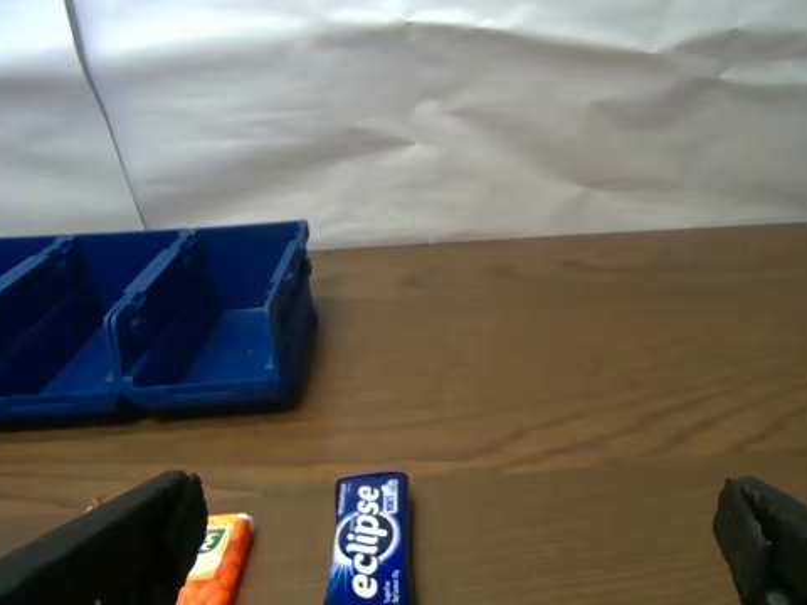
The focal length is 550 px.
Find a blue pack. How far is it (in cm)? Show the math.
Pixel: (370, 557)
Edge pixels: (335, 538), (409, 538)
Apparent size = 409 − 335 = 74 px
Physical size ≈ 3.5 cm
Depth = focal length × physical size ÷ apparent size = 550 × 3.5 ÷ 74 = 26.0 cm
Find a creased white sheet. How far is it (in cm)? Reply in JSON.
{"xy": [404, 120], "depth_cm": 54.8}
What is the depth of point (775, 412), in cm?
36.3
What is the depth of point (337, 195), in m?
0.581
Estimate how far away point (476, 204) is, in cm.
60.0
